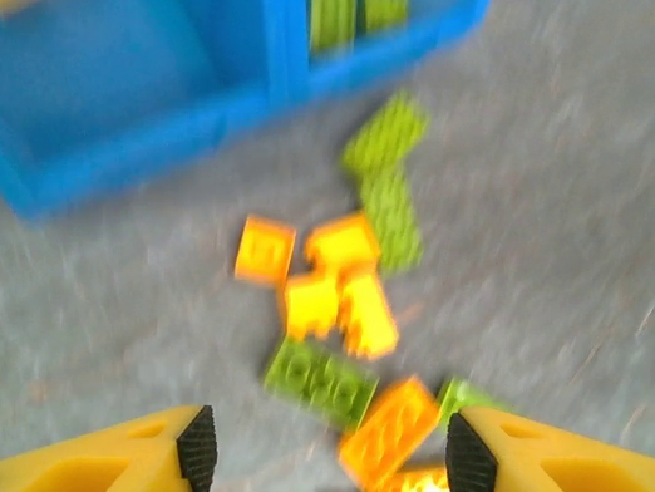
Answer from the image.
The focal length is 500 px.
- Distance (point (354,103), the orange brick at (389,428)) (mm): 221
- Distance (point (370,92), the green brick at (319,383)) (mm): 207
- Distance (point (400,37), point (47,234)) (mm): 241
